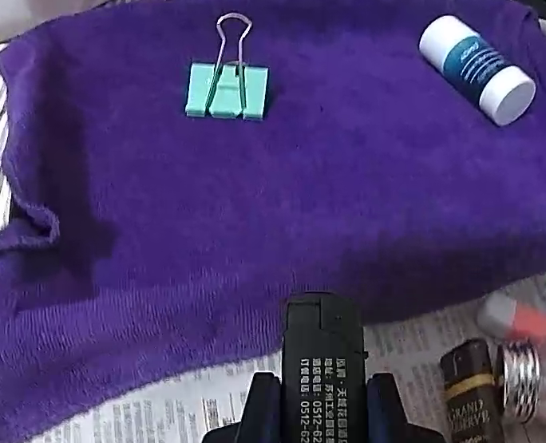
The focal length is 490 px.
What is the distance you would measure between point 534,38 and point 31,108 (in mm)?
324

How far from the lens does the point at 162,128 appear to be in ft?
0.81

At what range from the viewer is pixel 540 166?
0.26 metres

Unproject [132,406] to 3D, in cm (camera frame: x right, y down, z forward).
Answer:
(-5.3, 6.6, 16.5)

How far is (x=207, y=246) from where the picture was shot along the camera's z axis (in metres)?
0.20

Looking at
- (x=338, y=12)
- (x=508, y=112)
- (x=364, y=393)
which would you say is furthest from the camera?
(x=338, y=12)

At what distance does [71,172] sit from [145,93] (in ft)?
0.23

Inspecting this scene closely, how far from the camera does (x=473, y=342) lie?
0.545 ft

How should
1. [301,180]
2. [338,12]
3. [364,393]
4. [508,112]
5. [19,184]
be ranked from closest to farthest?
[364,393] → [19,184] → [301,180] → [508,112] → [338,12]

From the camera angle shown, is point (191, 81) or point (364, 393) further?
point (191, 81)

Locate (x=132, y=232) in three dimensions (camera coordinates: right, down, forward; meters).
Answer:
(-0.061, 0.004, 0.207)

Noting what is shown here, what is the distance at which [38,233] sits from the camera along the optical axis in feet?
0.55

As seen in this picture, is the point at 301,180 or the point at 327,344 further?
the point at 301,180

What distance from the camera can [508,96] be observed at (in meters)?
0.25

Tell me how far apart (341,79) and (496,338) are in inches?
6.92

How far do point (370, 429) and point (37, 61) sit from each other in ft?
0.80

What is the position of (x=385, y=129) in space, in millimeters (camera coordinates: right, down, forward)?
(60, -51, 259)

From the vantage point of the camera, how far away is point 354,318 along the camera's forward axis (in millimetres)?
123

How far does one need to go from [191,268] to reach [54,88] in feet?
0.43

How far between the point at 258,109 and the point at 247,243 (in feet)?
0.27

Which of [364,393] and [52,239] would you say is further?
[52,239]

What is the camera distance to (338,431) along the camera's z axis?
0.11 metres

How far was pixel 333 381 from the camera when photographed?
0.373 ft
